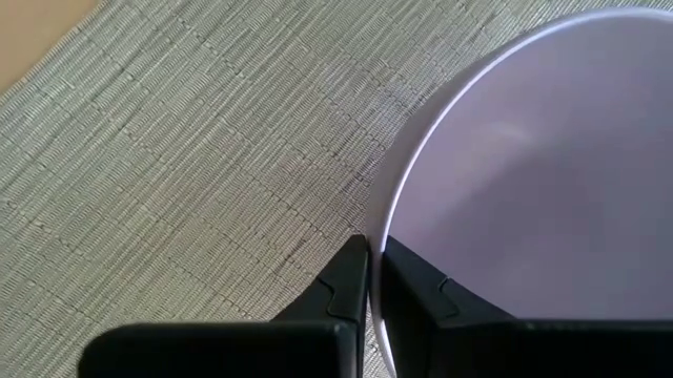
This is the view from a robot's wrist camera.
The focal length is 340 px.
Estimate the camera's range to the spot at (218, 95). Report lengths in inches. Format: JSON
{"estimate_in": 6.6}
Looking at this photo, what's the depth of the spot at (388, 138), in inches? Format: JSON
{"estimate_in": 7.4}
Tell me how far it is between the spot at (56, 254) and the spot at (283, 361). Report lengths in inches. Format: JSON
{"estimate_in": 6.7}
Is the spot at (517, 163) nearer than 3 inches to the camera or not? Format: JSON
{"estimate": false}
